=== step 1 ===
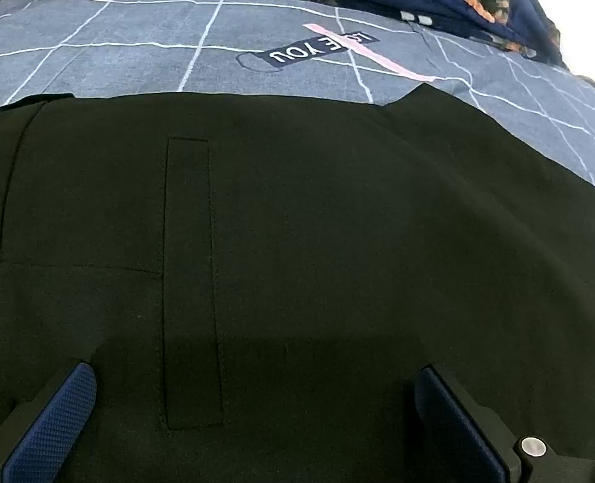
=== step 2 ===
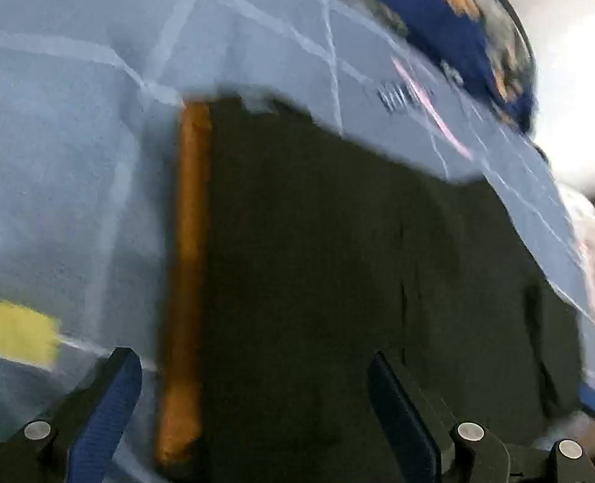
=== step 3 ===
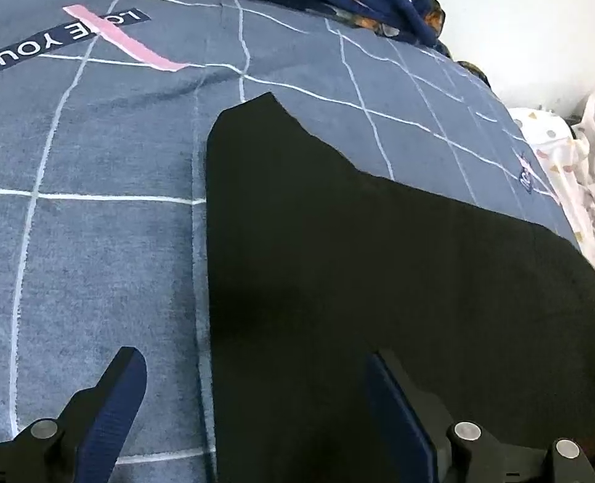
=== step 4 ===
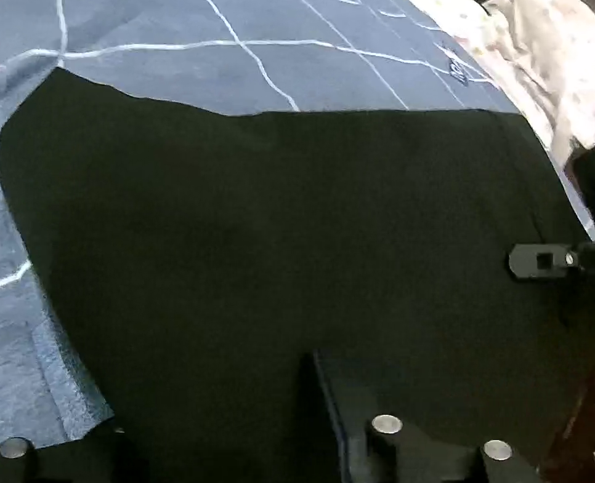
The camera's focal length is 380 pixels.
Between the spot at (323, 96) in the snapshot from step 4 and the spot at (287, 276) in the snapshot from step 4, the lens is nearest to the spot at (287, 276) in the snapshot from step 4.
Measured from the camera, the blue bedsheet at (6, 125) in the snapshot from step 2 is 109 millimeters away.
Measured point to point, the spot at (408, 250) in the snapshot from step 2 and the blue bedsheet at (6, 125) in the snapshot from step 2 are 218 millimeters apart.
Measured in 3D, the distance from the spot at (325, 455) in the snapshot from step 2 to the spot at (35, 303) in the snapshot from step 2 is 127 millimeters.
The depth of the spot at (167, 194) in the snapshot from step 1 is 133 millimeters.
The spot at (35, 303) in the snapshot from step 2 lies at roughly 102 millimeters from the camera.
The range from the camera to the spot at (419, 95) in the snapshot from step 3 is 428 millimeters.
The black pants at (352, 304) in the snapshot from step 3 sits 195 millimeters from the camera.
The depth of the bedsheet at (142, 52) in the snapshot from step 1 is 242 millimeters.
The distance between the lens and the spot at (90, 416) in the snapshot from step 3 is 70 millimeters.
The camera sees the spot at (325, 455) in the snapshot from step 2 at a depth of 141 millimeters.
